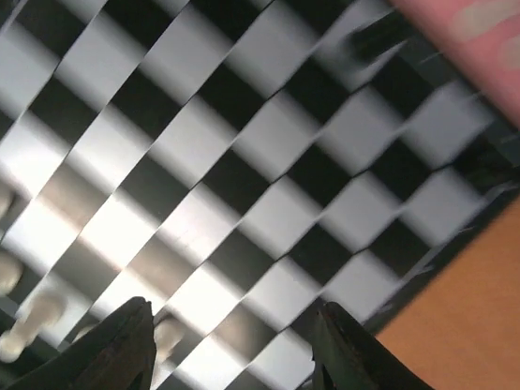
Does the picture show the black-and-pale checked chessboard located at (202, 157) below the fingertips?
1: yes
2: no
2
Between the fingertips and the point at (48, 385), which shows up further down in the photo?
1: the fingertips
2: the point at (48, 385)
2
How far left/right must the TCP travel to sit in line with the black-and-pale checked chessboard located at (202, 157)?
left by 20mm
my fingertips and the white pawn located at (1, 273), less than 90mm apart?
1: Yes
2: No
2
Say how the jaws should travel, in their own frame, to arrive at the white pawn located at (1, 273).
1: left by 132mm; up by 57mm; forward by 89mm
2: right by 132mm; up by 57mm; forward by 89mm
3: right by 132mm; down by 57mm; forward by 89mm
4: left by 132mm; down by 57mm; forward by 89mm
4
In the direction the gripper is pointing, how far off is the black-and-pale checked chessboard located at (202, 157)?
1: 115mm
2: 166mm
1
